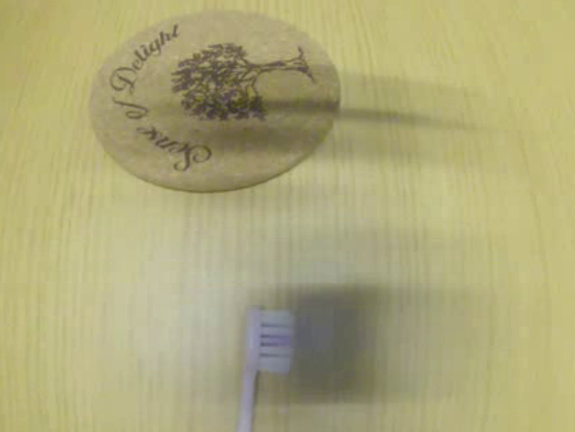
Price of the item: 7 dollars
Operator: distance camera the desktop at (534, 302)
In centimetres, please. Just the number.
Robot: 16.3
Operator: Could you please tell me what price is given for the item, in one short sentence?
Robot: The price given is 7 dollars.
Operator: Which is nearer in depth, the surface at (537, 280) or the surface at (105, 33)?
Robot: surface at (537, 280)
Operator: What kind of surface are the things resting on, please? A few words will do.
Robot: A light wood-grain surface
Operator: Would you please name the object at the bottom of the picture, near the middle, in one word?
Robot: Toothbrush
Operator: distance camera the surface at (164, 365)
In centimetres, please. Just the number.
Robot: 14.9
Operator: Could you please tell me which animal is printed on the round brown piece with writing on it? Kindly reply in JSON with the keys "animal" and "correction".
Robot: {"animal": null, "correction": "The picture printed on the round brown piece is a tree, not an animal."}
